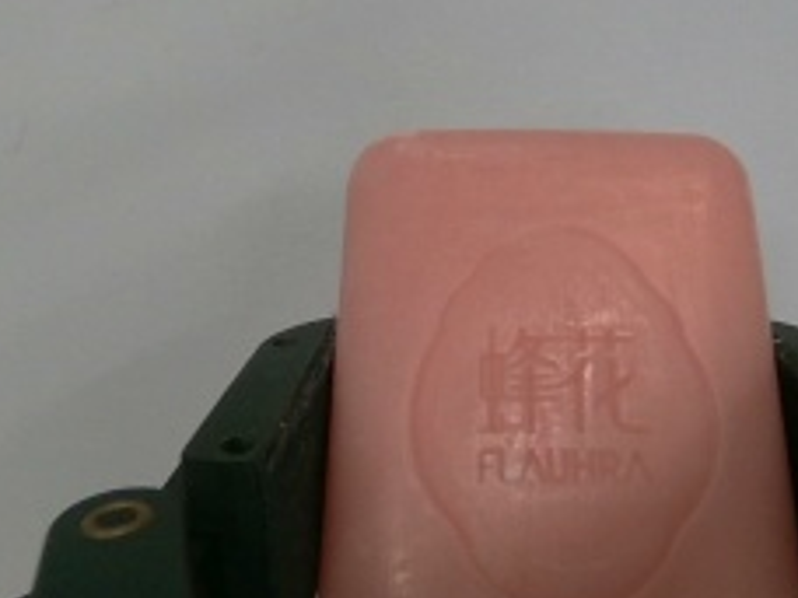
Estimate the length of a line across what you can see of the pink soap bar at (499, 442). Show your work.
Actual span ≈ 4.8 cm
Edge pixels: (334, 442), (782, 442)
Apparent span = 782 - 334 = 448 px
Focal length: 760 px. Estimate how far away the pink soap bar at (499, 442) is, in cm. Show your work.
Depth = focal length × actual span / apparent span = 760 × 4.8 / 448 = 8.1 cm
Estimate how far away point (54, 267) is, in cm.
12.8
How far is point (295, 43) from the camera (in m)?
0.15
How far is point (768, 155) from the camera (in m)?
0.14
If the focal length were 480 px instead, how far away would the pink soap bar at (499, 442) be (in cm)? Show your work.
Depth = focal length × actual span / apparent span = 480 × 4.8 / 448 = 5.1 cm
